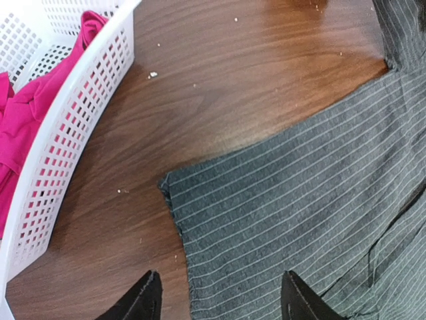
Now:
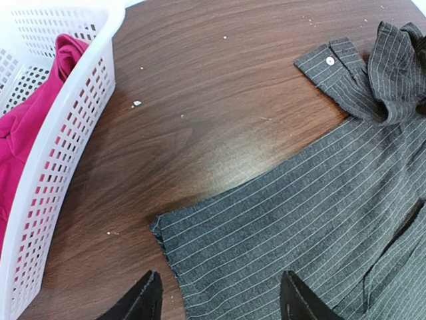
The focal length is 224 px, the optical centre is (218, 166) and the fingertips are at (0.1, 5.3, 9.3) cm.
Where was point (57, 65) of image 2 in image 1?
[82, 37]
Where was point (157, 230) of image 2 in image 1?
[165, 187]
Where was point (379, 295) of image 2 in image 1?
[385, 271]
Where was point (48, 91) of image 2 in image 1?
[71, 61]
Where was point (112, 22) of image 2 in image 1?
out of view
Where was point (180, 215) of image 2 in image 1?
[187, 171]
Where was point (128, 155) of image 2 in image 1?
[143, 119]
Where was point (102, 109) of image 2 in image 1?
[121, 78]
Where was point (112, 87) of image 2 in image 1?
[131, 60]
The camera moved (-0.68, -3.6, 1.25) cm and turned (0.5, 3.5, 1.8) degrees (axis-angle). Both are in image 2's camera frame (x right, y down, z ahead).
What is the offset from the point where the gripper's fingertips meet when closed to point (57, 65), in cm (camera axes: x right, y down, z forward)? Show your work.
Match in image 1: (82, 37)
Lens distortion: too large to triangulate
Depth by eye ≈ 17.3 cm
Right of the camera ≈ -16.5 cm
Down from the camera ≈ -10.4 cm
From the fingertips = (right, down, depth) − fingertips = (-16.5, -10.4, 17.3) − (0.1, 5.3, 9.3) = (-16.6, -15.7, 8.0) cm
Between the fingers? no
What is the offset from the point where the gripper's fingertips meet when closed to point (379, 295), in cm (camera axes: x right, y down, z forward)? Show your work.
Match in image 1: (385, 271)
Lens distortion: too large to triangulate
Depth by eye ≈ 18.8 cm
Right of the camera ≈ 19.1 cm
Down from the camera ≈ 15.3 cm
From the fingertips = (right, down, depth) − fingertips = (19.1, 15.3, 18.8) − (0.1, 5.3, 9.3) = (19.0, 10.0, 9.5) cm
Between the fingers? no
